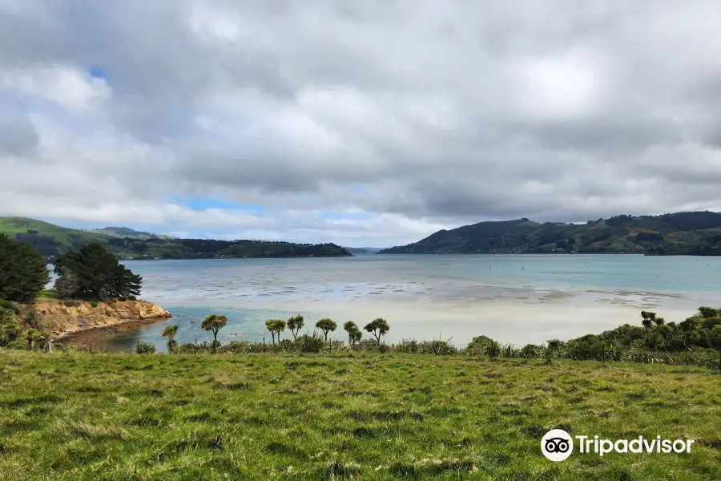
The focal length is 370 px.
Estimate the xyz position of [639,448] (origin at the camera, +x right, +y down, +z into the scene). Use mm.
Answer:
(7117, 5299, 9305)

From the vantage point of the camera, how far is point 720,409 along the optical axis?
12594 millimetres

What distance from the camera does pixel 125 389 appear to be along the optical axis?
13828 mm

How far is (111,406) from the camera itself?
11.4 metres

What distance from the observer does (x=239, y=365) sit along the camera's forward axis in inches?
899

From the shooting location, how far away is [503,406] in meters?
13.1

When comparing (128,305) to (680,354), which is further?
(128,305)

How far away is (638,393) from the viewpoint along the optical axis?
50.5 ft

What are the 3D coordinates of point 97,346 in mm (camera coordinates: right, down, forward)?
(-37129, 14976, 51500)

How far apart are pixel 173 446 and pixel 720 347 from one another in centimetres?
3776

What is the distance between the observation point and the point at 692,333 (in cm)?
3656

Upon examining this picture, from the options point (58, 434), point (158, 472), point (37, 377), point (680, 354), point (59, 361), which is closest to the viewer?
point (158, 472)

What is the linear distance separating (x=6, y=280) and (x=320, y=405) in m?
75.0

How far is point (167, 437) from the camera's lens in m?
8.71

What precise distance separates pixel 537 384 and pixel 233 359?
18972 mm

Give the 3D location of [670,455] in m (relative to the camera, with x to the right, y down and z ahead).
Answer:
(7.44, 5.17, 8.77)

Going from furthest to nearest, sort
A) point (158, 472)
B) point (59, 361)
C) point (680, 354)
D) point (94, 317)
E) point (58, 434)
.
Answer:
point (94, 317), point (680, 354), point (59, 361), point (58, 434), point (158, 472)

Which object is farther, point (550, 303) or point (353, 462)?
point (550, 303)

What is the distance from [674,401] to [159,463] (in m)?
17.4

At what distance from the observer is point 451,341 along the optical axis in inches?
1914

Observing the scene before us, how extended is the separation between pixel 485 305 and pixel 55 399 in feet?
250

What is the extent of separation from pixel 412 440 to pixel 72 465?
7.51 meters

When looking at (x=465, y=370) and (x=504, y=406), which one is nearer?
(x=504, y=406)
